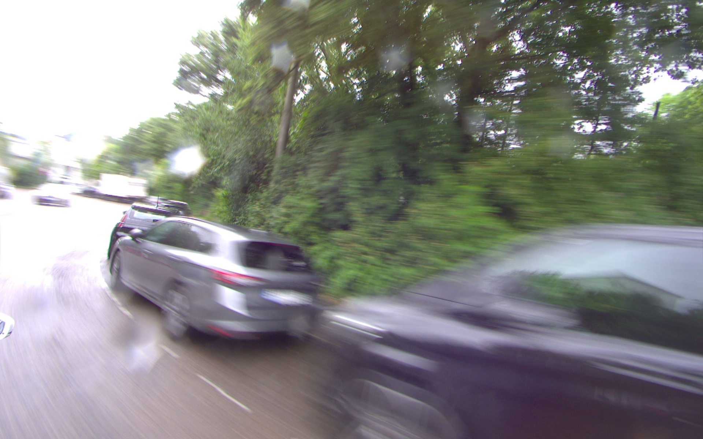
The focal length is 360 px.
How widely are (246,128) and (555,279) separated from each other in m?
11.8

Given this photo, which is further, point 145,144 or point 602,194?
point 145,144

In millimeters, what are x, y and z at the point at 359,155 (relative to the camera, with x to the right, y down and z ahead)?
(146, -1572, 7958)

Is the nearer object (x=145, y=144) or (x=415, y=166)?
(x=415, y=166)

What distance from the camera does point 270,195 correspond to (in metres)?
11.5

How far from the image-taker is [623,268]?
3.25 meters

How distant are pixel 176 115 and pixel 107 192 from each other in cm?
4298

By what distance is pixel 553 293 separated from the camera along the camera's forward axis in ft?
6.99

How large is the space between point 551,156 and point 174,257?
5898 mm

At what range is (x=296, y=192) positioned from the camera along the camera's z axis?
10370 mm

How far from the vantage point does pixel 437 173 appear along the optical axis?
7.98 metres

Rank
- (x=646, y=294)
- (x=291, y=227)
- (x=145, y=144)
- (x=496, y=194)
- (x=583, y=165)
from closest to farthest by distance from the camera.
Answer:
(x=646, y=294) < (x=583, y=165) < (x=496, y=194) < (x=291, y=227) < (x=145, y=144)

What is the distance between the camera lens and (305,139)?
10.9 meters

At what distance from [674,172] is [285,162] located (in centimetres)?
884

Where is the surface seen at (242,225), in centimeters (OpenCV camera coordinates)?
(-432, -13, 1409)

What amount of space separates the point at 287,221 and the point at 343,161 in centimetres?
221

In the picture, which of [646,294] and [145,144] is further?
[145,144]

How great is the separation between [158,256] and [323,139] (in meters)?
6.26

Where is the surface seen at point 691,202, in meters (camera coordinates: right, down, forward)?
(7.53, -0.59, 8.05)

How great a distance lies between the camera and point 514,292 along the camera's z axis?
2.24m

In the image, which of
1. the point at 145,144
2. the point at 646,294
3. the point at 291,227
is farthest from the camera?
the point at 145,144

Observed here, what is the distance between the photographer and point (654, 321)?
214 centimetres

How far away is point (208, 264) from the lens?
418 cm
